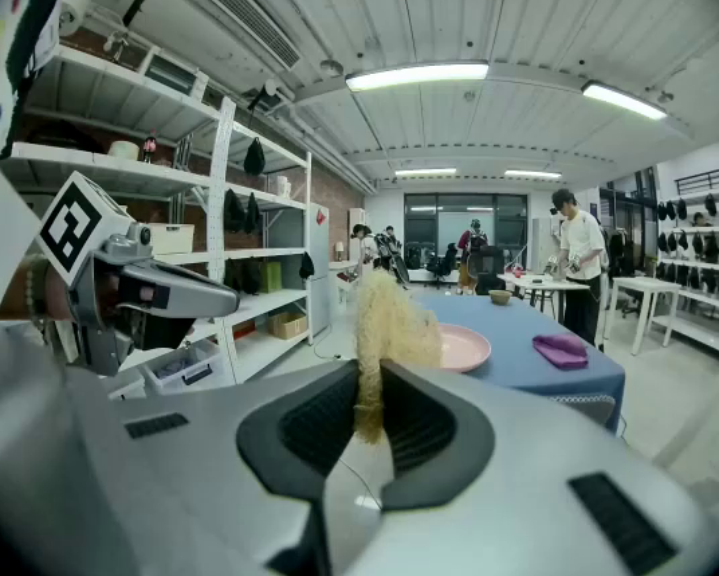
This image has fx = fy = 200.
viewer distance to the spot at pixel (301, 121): 6 feet.
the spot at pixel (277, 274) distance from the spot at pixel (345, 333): 4 feet.
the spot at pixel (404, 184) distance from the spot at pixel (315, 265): 13 feet.
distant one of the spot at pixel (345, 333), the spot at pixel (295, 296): The spot at pixel (345, 333).
